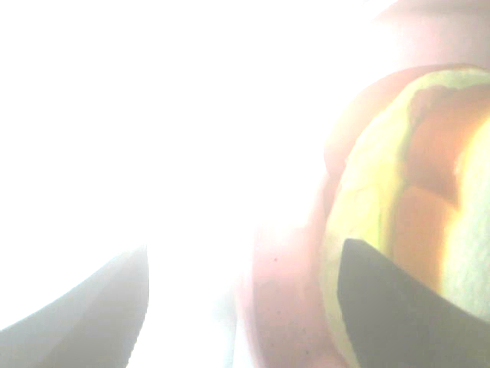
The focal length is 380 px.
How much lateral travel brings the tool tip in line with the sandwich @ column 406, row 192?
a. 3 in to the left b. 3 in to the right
b
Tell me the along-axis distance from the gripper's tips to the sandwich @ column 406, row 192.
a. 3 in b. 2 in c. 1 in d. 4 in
b
